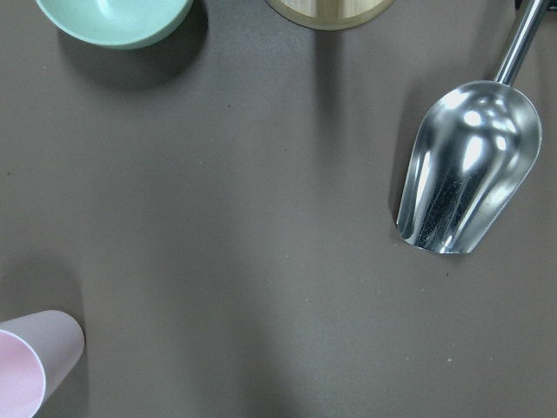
Query: Please verify whether the lens is less than 20 cm from pixel x=444, y=57.
Result: No
Query: Tell me the distance from the camera to the metal scoop @ x=466, y=171. Tell me briefly.
Result: Approximately 32.3 cm.
Query: How far is pixel x=437, y=198 from where the picture was taken? Answer in a sentence.
Result: Pixel x=437, y=198 sits about 33.8 cm away.
Query: Depth reading at pixel x=248, y=330? Tell me briefly.
Result: Roughly 37.0 cm.
